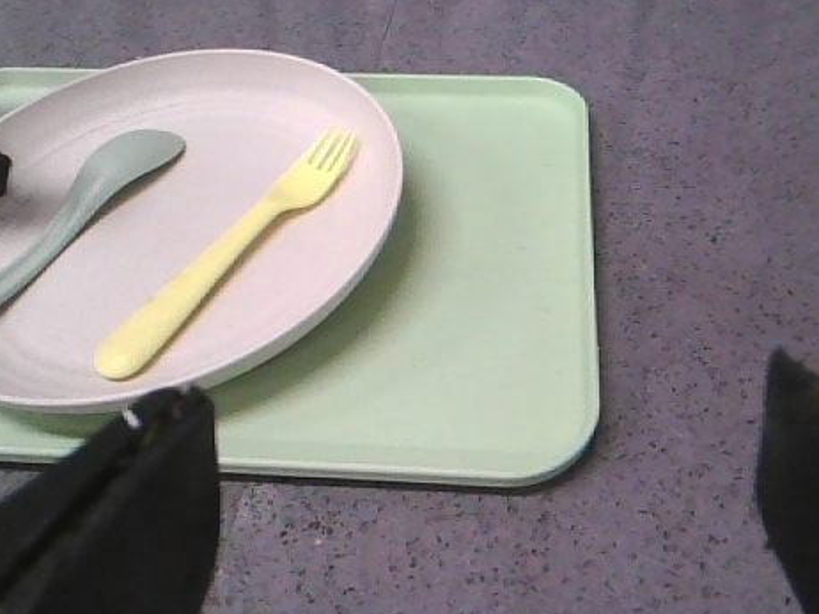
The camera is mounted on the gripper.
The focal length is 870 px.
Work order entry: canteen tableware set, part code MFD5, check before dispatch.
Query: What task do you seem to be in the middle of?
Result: Setting or clearing tableware
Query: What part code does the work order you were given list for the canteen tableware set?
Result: MFD5
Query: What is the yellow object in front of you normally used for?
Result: Picking up food to eat
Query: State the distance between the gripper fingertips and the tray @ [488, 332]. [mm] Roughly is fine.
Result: 251
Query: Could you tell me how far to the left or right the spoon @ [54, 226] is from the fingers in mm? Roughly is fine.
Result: left by 202
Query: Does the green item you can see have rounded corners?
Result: Yes, its corners are rounded.
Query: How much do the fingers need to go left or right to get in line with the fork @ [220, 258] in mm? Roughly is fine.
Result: left by 117
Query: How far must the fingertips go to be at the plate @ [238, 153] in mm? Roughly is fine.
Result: 376
